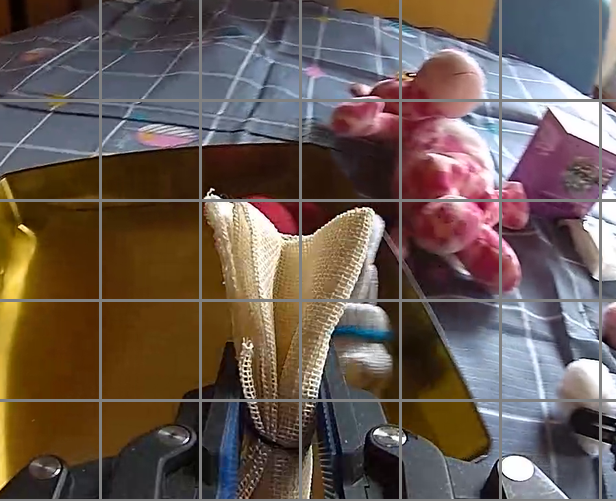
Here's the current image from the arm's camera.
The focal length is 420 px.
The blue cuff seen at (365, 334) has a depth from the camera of 9.3 inches.
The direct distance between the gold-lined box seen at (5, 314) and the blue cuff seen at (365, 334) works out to 9.7 inches.
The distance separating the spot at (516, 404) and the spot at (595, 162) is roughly 11.7 inches.
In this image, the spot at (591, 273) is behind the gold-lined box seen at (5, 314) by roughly 6.4 inches.
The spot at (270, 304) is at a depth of 4.6 inches.
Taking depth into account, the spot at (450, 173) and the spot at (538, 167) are 7.5 inches apart.
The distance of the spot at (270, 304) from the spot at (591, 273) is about 17.4 inches.
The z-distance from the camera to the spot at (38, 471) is 2.3 inches.
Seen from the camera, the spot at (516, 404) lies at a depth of 10.3 inches.
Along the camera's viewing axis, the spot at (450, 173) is 12.2 inches out.
